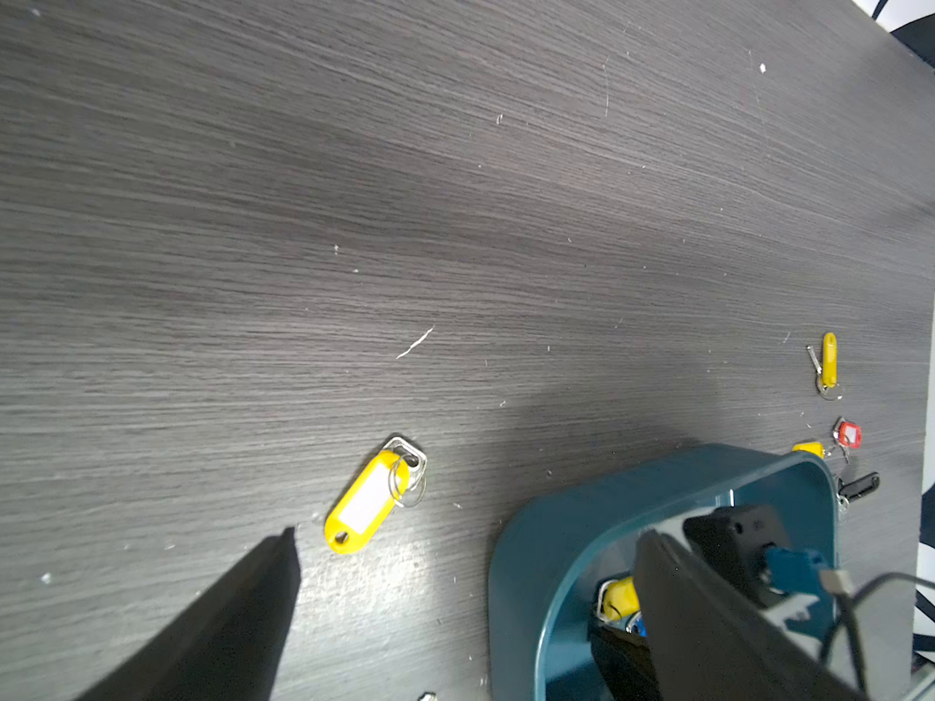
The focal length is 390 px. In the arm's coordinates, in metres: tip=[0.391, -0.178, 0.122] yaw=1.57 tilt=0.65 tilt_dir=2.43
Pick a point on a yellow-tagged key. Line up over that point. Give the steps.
Yellow-tagged key: at (388, 483)
Spot straight below the gripper: (362, 453)
Error right in the picture ≈ 0.012 m
Error up in the picture ≈ -0.014 m
Picture right, in the arm's axes = (cos(yaw), sin(yaw)) = (cos(1.57), sin(1.57)) = (0.001, 1.000)
Picture up, in the arm's axes = (-sin(yaw), cos(yaw)) = (-1.000, 0.001)
Move = error right · picture right + error up · picture up = 0.012 · (0.001, 1.000) + (-0.014) · (-1.000, 0.001) = (0.014, 0.012) m
Target = tip + move = (0.391, -0.178) + (0.014, 0.012) = (0.405, -0.166) m
Length of the move = √(0.014² + 0.012²) = 0.018 m
Lined up before moving (within 0.02 m)? 0.018 < 0.02, so yes
